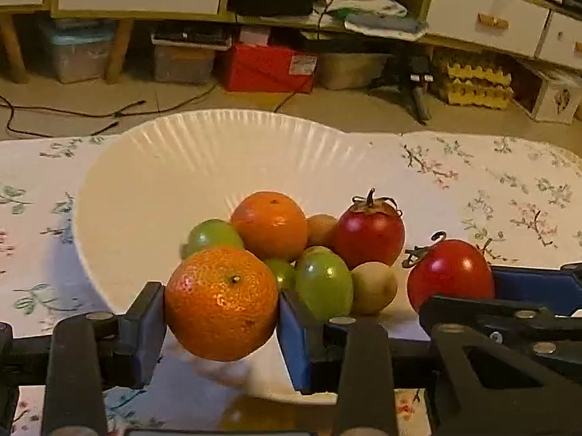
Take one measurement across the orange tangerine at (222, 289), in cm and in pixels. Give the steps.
Physical size ≈ 3.5 cm
Opposite edges: (215, 360), (228, 245)
Apparent size = sqrt((228 - 215)^2 + (360 - 245)^2) = 116 px
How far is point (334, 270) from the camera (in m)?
0.211
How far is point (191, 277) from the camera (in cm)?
14.2
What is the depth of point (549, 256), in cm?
30.1
